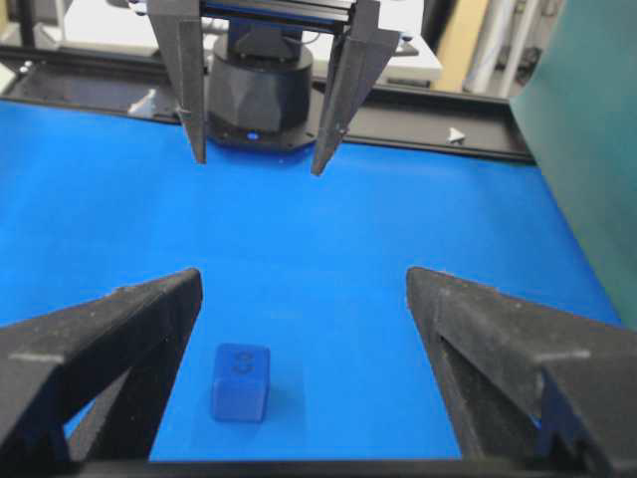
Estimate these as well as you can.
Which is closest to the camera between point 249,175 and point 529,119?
point 249,175
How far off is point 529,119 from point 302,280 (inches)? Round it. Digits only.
17
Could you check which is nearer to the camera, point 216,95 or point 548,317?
point 548,317
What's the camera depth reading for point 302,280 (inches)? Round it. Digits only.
23
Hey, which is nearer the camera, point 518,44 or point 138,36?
point 138,36
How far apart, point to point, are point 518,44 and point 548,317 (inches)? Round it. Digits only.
77
